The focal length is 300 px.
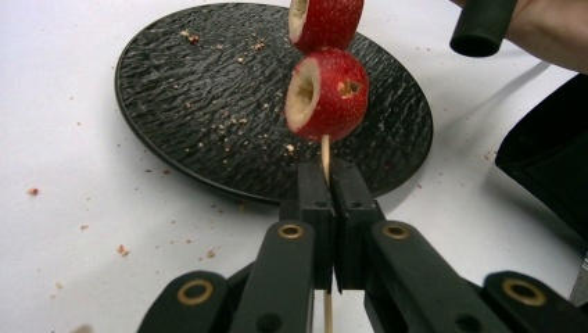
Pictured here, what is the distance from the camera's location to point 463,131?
0.246 m

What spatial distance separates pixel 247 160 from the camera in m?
0.162

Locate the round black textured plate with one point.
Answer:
(172, 89)

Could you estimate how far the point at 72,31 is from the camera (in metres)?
0.225

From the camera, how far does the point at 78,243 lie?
0.432 feet

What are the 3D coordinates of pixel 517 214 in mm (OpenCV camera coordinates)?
(149, 32, 197)

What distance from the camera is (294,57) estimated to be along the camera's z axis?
245 mm

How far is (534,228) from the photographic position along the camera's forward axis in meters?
0.192

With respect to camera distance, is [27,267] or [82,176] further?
[82,176]

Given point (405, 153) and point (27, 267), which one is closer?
point (27, 267)

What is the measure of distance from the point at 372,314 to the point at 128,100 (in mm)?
157

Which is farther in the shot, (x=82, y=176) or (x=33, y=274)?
(x=82, y=176)

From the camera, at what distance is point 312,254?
64 millimetres

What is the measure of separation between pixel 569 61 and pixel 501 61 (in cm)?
23.6

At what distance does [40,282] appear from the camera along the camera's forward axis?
0.120m

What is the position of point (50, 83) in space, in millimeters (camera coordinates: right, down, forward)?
(-153, -52, 188)

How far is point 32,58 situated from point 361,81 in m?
0.226

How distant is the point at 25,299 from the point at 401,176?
0.580 feet
